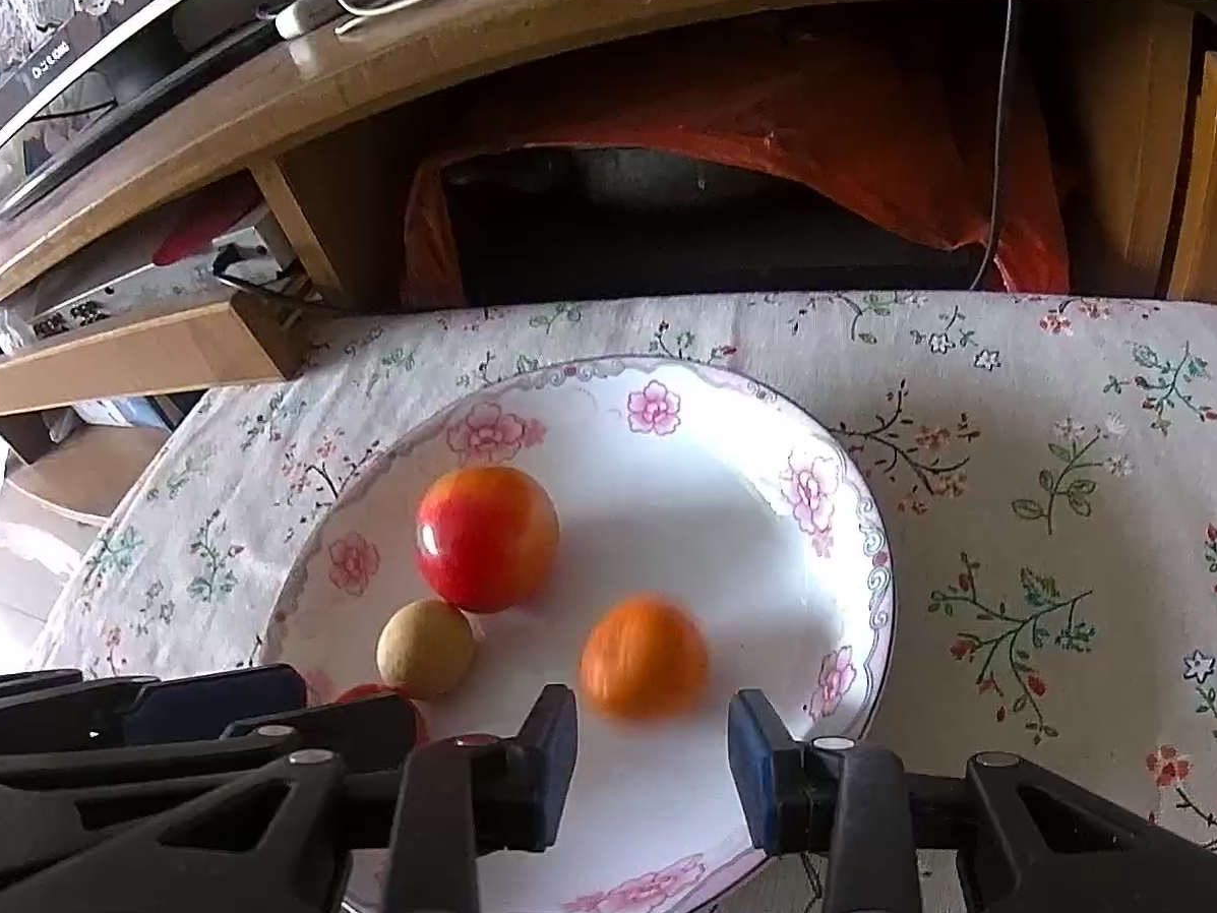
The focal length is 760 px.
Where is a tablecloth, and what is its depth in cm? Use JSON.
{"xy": [1151, 537], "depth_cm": 18.6}
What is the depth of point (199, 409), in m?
0.38
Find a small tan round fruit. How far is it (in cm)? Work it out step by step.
Location: (426, 649)
Edges: (384, 628), (469, 671)
Apparent size = √((469 − 384)² + (671 − 628)²) = 95 px
True size ≈ 2.8 cm
Depth = focal length × true size / apparent size = 760 × 2.8 / 95 = 22.4 cm
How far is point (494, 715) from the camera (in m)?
0.21
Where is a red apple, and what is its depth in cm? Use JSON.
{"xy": [487, 539], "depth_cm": 20.9}
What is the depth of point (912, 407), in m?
0.24
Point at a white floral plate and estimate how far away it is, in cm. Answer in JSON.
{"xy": [724, 455], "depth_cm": 23.0}
